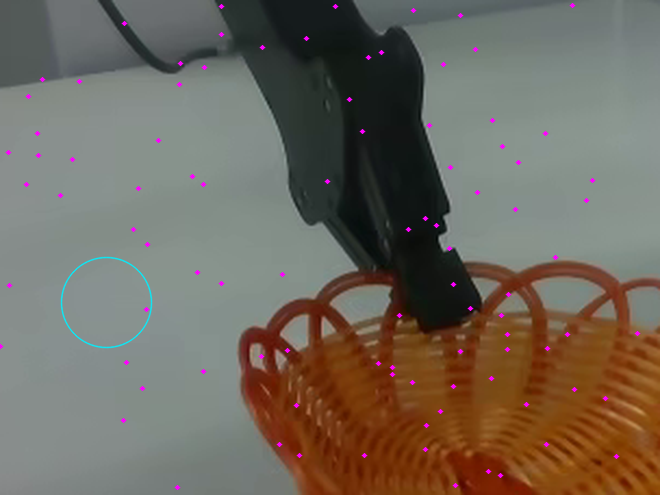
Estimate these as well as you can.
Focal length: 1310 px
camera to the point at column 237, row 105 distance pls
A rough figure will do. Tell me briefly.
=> About 77 cm from the camera.
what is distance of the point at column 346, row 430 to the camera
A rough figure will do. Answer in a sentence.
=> That's 37 cm.
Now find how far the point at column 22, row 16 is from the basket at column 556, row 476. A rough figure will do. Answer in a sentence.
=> It's about 91 cm.
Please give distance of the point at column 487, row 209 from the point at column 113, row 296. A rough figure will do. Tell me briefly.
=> About 17 cm.
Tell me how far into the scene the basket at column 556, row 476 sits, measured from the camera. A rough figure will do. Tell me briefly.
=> Roughly 35 cm from the viewpoint.
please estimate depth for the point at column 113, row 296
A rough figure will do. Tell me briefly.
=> About 53 cm from the camera.
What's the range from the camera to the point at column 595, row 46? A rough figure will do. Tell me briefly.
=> 82 cm.
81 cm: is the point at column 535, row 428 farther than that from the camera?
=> No
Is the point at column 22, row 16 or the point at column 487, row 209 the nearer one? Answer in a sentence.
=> Pretty sure it's the point at column 487, row 209.
